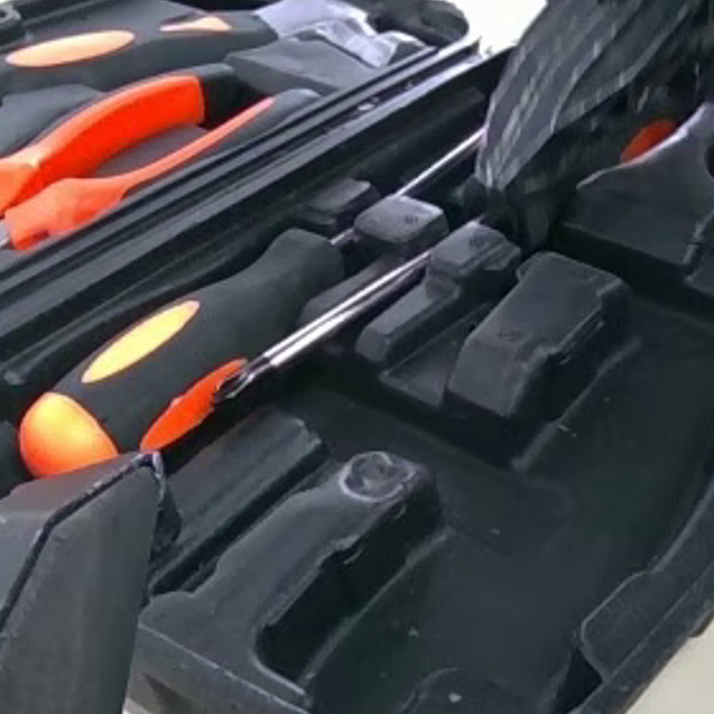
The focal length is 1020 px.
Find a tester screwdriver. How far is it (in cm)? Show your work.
Pixel: (138, 393)
Opposite edges: (163, 309), (218, 386)
Apparent size = √((218 − 163)² + (386 − 309)²) = 95 px
Real size ≈ 1.9 cm
Depth = focal length × real size / apparent size = 1020 × 1.9 / 95 = 20.4 cm
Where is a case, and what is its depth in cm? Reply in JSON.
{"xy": [444, 549], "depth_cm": 18.2}
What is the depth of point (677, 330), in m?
0.231
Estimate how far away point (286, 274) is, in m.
0.219
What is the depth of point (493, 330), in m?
0.203
